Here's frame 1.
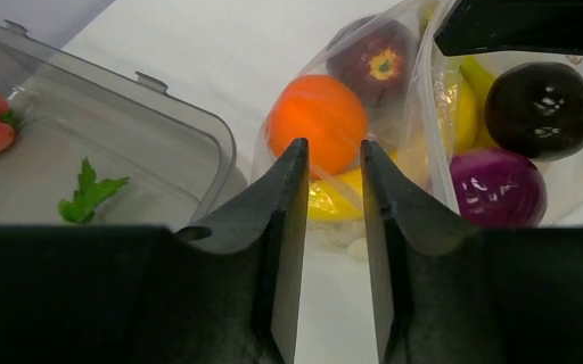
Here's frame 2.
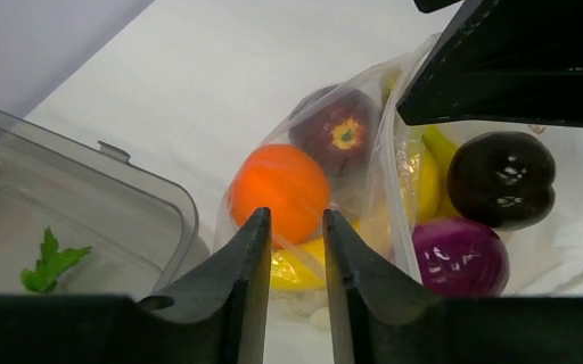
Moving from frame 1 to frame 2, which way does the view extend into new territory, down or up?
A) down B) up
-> B
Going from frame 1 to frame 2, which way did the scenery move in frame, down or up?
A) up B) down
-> B
